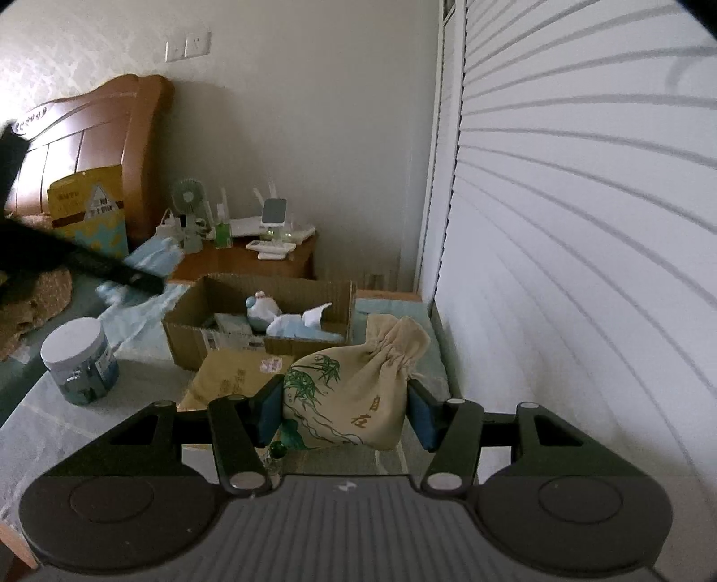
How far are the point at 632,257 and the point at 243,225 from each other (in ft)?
3.266

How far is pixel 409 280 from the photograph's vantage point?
111.7 cm

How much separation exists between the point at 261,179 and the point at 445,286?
754mm

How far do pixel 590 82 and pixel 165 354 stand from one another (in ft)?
1.726

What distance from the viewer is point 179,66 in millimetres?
801

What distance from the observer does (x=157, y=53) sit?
30.09 inches

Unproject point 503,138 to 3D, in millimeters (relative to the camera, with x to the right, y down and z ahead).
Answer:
(158, -174, 284)

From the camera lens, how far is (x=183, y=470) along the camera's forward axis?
0.056 m

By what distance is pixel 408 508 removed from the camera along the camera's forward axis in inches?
1.95

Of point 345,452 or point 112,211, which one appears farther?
point 112,211

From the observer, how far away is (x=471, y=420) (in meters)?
0.081

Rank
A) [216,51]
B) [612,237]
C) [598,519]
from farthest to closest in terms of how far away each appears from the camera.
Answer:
1. [216,51]
2. [612,237]
3. [598,519]

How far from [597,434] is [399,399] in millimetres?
115

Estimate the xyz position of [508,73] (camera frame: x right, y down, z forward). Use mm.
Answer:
(161, -236, 245)

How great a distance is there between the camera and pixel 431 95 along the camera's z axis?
2.655 feet

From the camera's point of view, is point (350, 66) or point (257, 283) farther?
point (350, 66)

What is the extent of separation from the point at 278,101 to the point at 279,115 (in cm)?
4.7

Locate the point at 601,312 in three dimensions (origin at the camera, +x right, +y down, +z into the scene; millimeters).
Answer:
(137, 2, 144)

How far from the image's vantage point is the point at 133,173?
31.46 inches

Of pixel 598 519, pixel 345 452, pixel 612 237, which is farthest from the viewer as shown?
pixel 345 452

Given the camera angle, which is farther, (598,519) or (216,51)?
(216,51)

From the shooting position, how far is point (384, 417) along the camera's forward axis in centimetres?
12.6

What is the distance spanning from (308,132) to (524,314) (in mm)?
911
